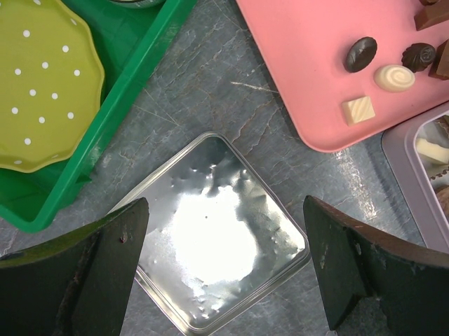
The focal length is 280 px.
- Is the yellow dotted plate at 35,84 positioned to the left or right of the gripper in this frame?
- Easy: left.
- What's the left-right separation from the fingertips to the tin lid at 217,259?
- Roughly 11 mm left.
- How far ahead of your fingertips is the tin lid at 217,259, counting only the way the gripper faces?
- 42 mm.
